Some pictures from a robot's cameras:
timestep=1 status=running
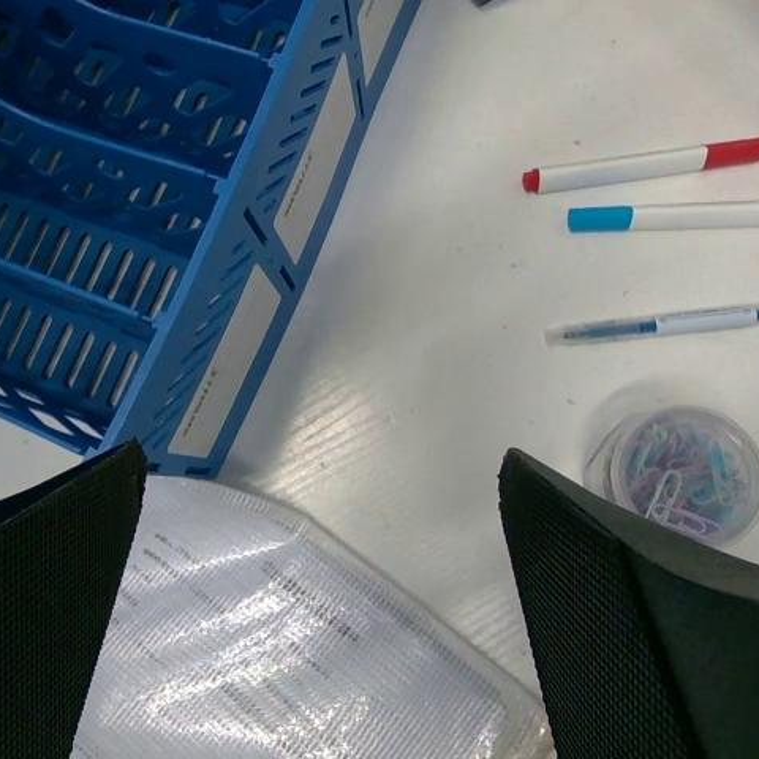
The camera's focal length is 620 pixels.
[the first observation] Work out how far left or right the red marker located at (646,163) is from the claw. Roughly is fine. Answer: Roughly 16 cm to the right.
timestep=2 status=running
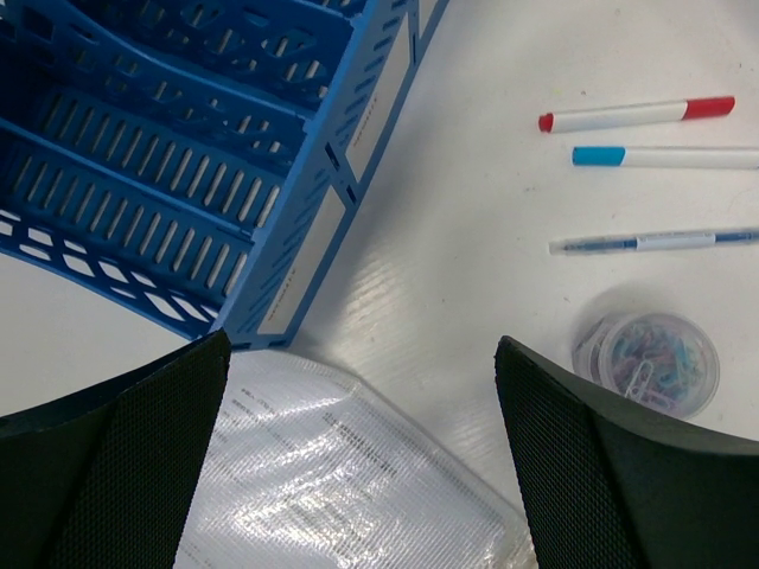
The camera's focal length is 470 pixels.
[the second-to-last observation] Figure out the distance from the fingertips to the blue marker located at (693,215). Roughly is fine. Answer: I estimate 27 cm.
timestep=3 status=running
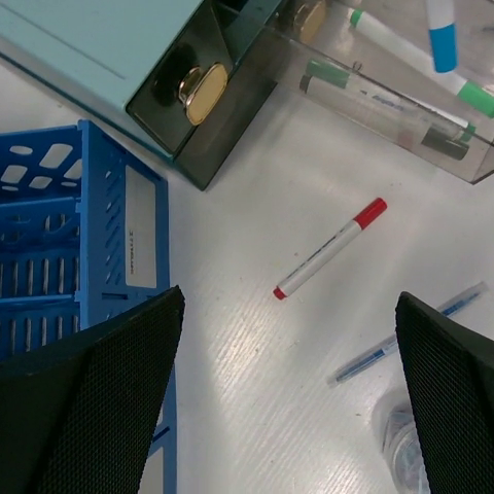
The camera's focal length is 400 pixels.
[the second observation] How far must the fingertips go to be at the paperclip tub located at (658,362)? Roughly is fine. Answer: I'd put it at 19 cm.
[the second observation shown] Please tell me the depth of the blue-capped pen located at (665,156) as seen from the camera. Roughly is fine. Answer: The blue-capped pen located at (665,156) sits about 30 cm away.
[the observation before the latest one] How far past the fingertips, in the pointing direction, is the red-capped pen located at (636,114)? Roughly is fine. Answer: It's 20 cm.
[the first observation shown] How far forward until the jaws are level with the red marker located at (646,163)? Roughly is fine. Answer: Something like 21 cm.
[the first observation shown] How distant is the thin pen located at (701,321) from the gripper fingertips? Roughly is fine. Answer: The gap is 24 cm.
